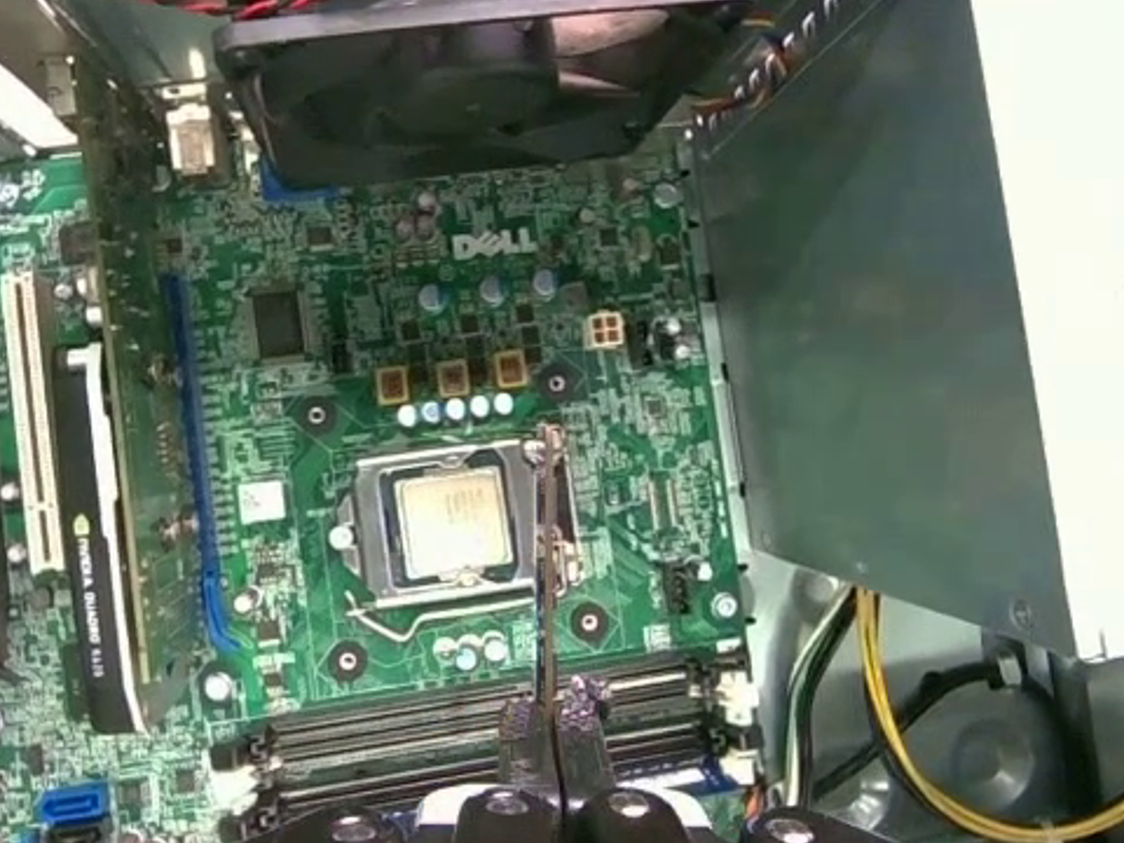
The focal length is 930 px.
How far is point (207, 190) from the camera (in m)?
0.28
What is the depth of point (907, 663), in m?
0.31
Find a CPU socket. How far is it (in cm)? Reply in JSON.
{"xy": [443, 518], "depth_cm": 28.0}
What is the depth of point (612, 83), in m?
0.21
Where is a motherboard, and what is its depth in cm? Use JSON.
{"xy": [242, 476], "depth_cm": 28.1}
